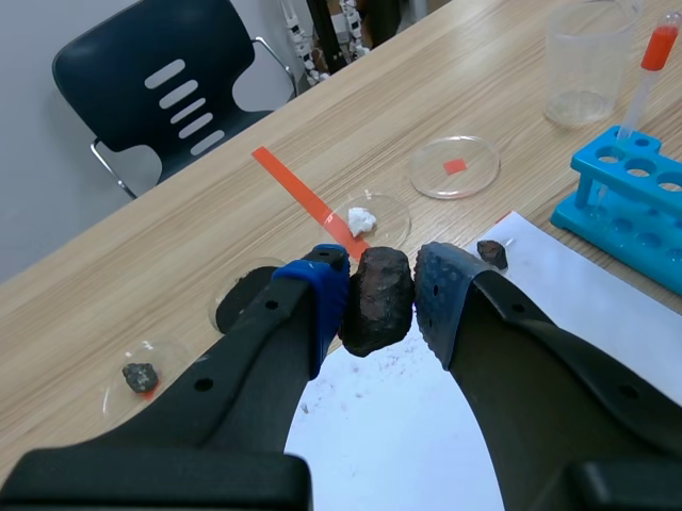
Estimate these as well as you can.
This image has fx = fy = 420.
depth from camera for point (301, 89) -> ~1.930 metres.
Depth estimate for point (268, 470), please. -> ~0.050 metres.
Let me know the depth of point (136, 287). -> ~0.458 metres.
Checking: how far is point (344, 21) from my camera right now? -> ~1.894 metres.
